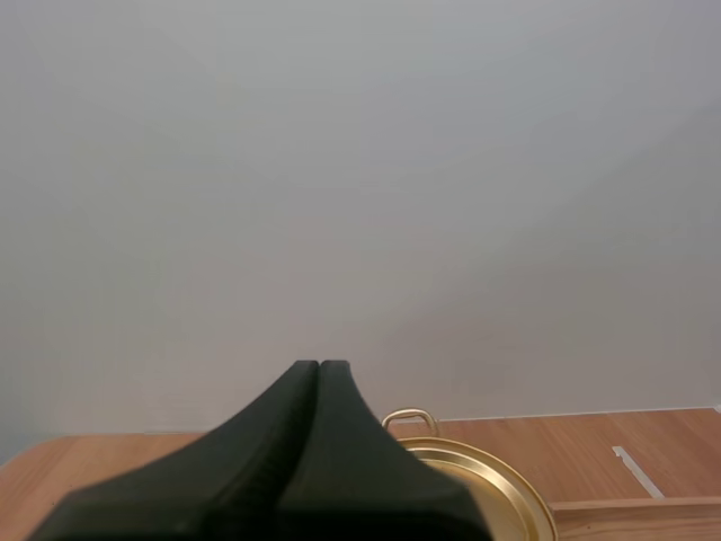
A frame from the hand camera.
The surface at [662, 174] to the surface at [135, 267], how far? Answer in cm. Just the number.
53.7

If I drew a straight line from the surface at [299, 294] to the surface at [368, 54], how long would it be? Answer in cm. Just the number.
24.0

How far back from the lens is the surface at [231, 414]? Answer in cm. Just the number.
51.4

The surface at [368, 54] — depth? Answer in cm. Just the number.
37.9

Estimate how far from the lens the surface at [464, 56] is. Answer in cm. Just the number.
38.2

